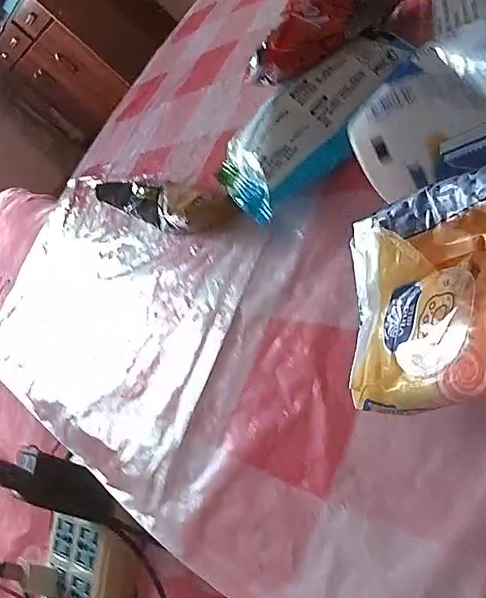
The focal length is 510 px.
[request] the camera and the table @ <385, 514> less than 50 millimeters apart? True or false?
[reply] False
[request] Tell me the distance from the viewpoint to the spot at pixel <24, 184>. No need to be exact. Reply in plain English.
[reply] Estimated at 2463 millimeters.
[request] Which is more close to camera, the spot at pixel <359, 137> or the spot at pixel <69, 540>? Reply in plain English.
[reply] The closer one is the spot at pixel <359, 137>.
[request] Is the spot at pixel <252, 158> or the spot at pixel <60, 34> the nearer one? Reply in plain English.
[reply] The spot at pixel <252, 158> is closer to the camera.
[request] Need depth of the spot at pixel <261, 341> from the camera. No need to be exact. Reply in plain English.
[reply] The depth is 197 millimeters.
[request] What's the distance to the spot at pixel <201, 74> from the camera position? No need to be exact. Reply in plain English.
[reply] Its depth is about 391 millimeters.
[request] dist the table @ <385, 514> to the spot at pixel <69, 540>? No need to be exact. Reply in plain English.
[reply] My estimate is 324 millimeters.
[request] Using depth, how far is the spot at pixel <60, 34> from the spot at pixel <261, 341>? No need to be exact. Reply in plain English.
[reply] Close to 1706 millimeters.
